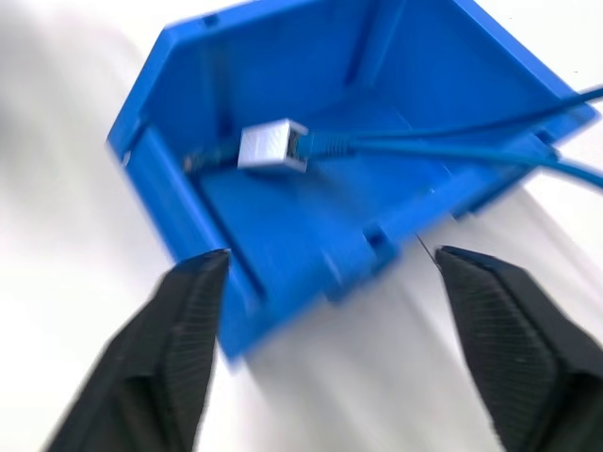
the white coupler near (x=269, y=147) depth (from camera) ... 193 mm
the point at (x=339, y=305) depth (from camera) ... 187 mm
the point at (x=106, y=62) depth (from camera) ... 240 mm
